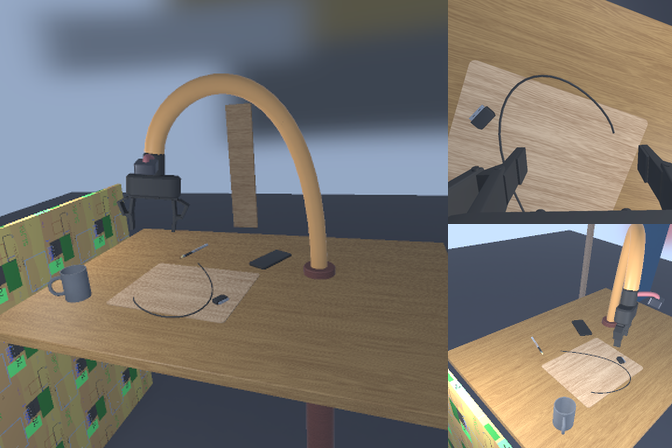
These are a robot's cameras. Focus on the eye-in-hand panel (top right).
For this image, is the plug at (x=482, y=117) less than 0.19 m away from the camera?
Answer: no
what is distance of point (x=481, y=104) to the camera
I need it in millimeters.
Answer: about 353 mm
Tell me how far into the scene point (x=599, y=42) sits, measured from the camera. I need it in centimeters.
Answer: about 34.7 cm
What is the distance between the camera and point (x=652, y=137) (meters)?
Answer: about 0.384 m
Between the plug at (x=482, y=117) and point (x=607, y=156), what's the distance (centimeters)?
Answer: about 24.8 cm
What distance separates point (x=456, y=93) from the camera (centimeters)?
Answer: about 35.8 cm
